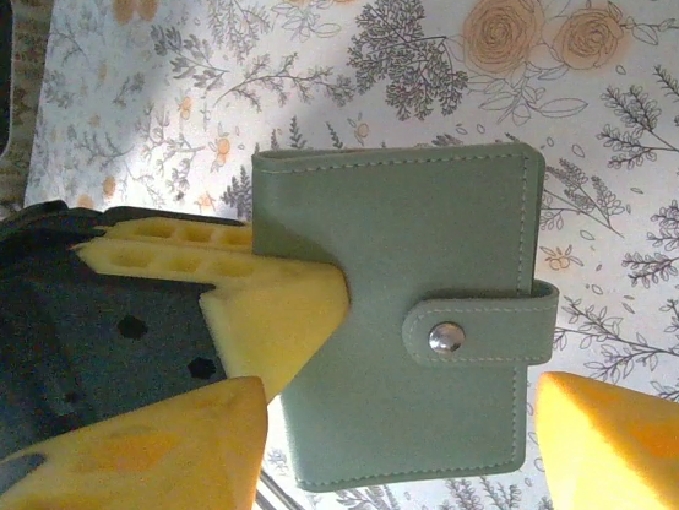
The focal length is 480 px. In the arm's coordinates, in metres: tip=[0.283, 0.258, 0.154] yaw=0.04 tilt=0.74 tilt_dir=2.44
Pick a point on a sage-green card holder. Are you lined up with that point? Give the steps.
Sage-green card holder: at (405, 291)
Spot straight below the gripper: (496, 347)
Error right in the picture ≈ -0.019 m
Error up in the picture ≈ 0.016 m
Picture right, in the arm's axes = (cos(yaw), sin(yaw)) = (cos(0.04), sin(0.04)) = (0.999, 0.040)
Picture up, in the arm's axes = (-sin(yaw), cos(yaw)) = (-0.040, 0.999)
Move = error right × picture right + error up × picture up = -0.019 × (0.999, 0.040) + 0.016 × (-0.040, 0.999) = (-0.020, 0.015) m
New position = tip + move = (0.283, 0.258) + (-0.020, 0.015) = (0.263, 0.273) m
Length of the move = √((-0.020)² + 0.015²) = 0.025 m
Lined up (within 0.02 m)? 0.025 ≥ 0.02, so no
